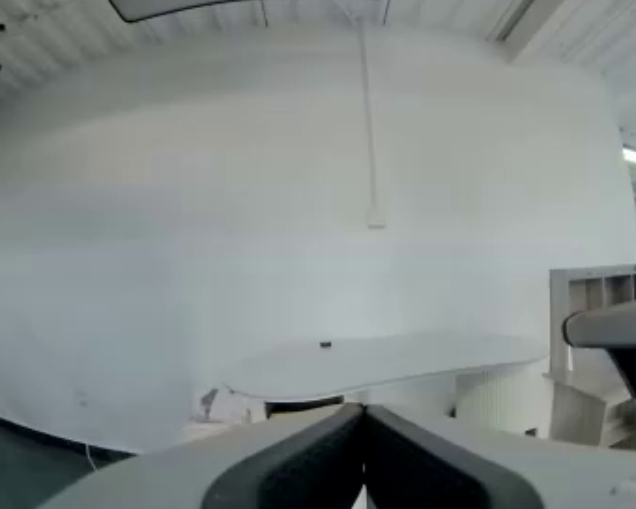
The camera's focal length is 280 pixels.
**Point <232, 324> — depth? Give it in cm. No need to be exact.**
135

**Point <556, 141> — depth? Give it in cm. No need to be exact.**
136

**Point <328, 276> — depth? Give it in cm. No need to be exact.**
135

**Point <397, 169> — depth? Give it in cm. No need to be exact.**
139

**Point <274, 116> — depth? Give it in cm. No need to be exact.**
145

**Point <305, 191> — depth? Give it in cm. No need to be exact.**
140

